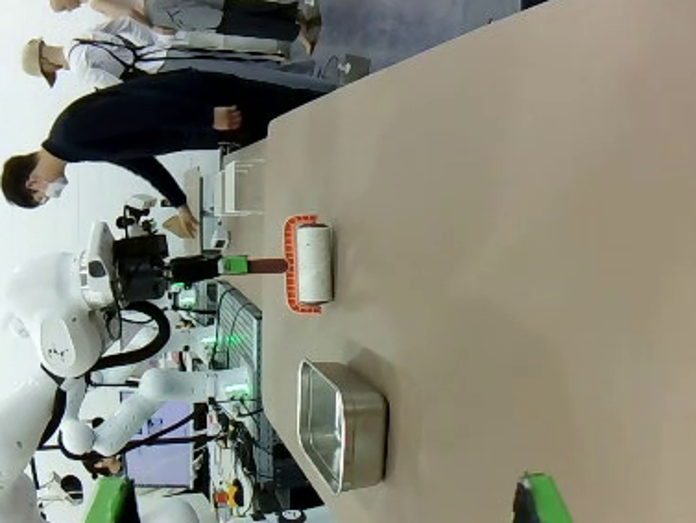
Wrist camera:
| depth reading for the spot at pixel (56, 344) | 0.852 metres |
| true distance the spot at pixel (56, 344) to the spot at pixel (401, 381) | 0.483 metres |
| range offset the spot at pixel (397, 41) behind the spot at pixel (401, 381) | 2.145 metres |
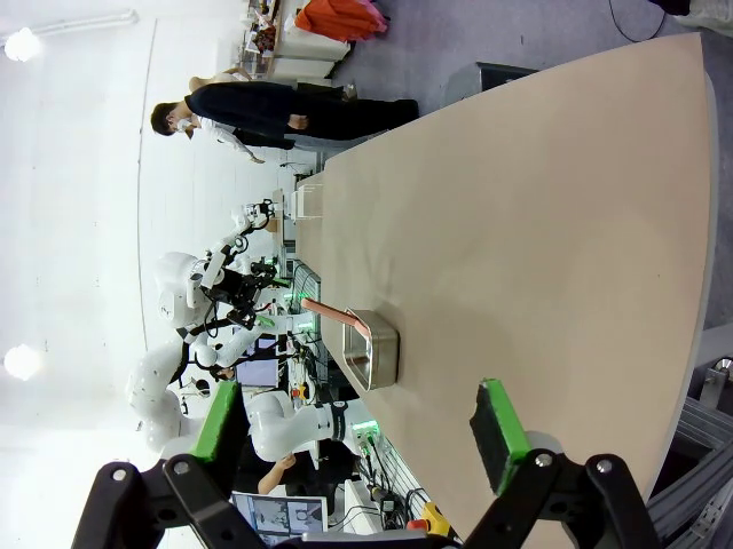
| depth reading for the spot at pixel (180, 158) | 4.437 metres |
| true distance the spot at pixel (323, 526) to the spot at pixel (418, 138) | 1.371 metres |
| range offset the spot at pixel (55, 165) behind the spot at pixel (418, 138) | 3.175 metres |
